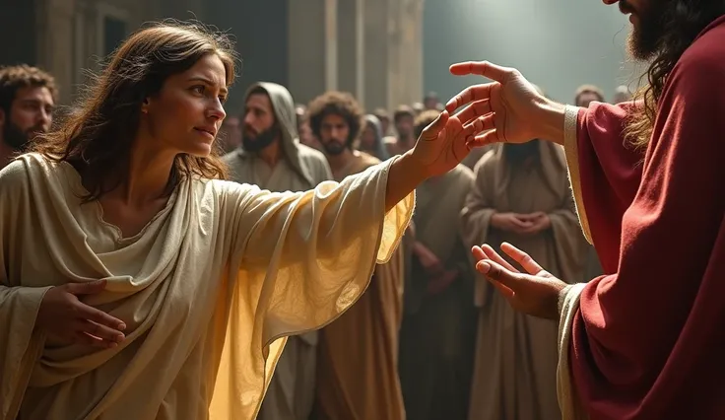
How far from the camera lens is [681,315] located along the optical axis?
8.58 ft

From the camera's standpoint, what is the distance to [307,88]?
1588 cm

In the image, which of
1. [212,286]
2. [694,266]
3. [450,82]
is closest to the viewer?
[694,266]

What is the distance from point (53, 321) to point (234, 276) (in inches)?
22.1

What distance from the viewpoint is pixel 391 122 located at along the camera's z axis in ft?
51.8

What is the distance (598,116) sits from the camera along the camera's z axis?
10.8ft

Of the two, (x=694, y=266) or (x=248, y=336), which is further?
(x=248, y=336)

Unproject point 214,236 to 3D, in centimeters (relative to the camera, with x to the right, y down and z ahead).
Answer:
(-46, 8, 337)

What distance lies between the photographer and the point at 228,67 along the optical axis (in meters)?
3.55

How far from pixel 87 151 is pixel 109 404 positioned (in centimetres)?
81

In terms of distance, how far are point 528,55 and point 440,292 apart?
12.9m

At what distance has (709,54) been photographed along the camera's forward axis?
8.51 ft

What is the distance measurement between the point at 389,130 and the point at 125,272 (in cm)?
1229

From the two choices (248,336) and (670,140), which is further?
(248,336)

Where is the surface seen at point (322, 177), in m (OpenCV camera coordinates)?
(-0.28, -0.22, 7.59)

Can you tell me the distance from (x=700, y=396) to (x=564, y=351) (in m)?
0.43

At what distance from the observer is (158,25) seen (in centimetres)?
379

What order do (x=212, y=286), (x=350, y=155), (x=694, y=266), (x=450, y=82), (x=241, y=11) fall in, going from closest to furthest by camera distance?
(x=694, y=266) < (x=212, y=286) < (x=350, y=155) < (x=241, y=11) < (x=450, y=82)

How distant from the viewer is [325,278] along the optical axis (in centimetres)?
338

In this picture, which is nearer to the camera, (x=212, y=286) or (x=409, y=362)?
(x=212, y=286)

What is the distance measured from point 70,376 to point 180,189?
681 millimetres

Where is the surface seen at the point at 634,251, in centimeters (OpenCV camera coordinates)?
(66, 10, 265)

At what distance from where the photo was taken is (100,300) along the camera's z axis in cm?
319
